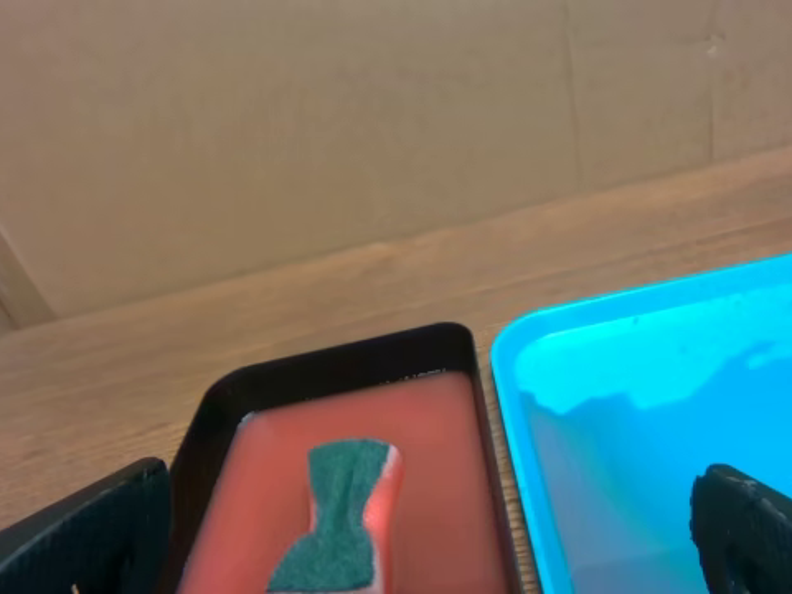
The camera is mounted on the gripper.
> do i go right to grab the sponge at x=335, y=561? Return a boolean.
False
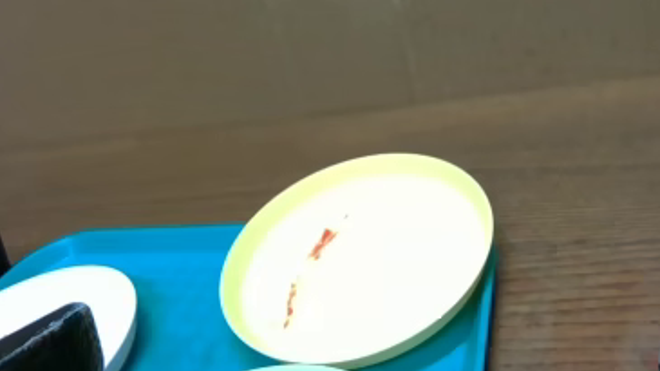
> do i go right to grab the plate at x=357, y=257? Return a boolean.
False
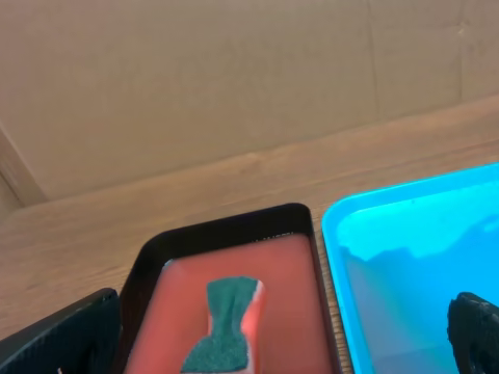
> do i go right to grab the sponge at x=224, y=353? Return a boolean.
False
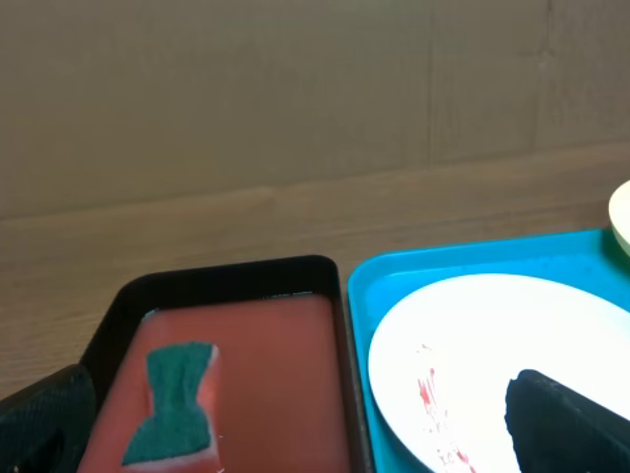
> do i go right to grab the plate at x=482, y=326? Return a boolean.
True
